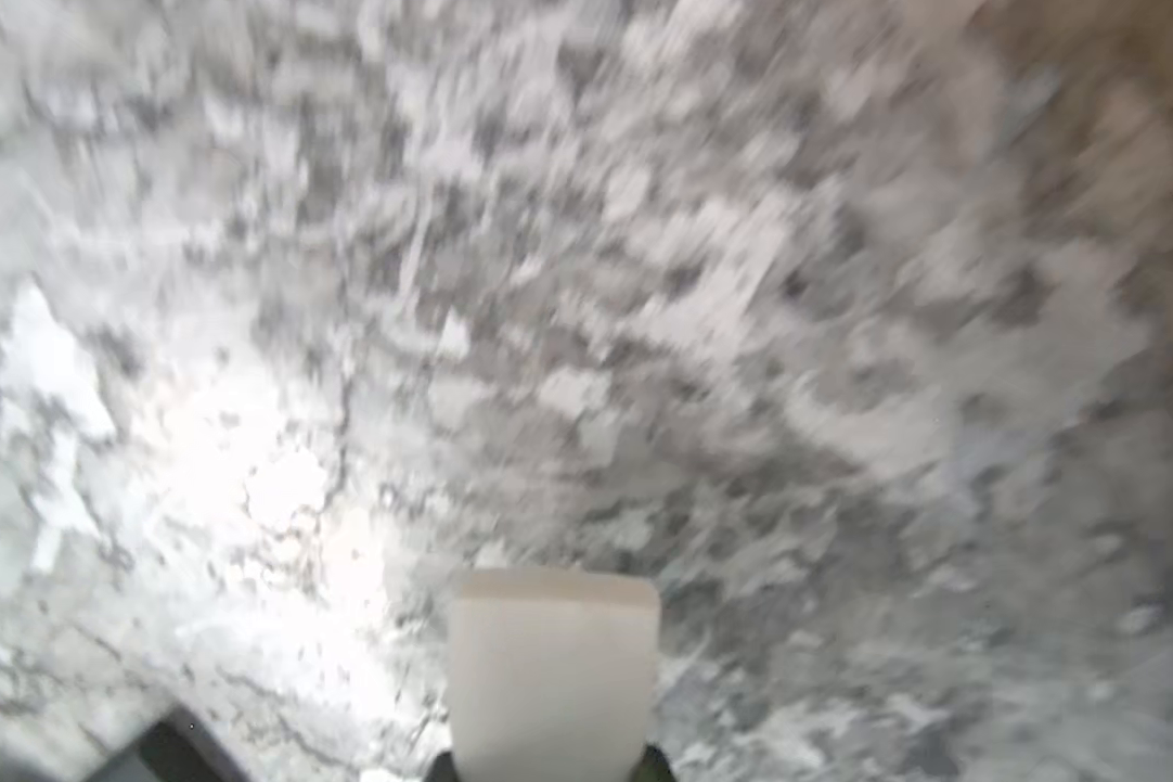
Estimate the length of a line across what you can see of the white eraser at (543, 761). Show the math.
Actual span ~ 2.0 cm
Opposite edges: (454, 759), (634, 765)
Apparent span = sqrt((634 - 454)**2 + (765 - 759)**2) = 180 px
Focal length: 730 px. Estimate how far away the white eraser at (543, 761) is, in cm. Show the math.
Depth = focal length * actual span / apparent span = 730 * 2.0 / 180 = 8.1 cm
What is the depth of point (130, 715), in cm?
13.1
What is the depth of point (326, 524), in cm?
12.7
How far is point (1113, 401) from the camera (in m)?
0.12
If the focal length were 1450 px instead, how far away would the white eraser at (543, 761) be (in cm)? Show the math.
Depth = focal length * actual span / apparent span = 1450 * 2.0 / 180 = 16.1 cm
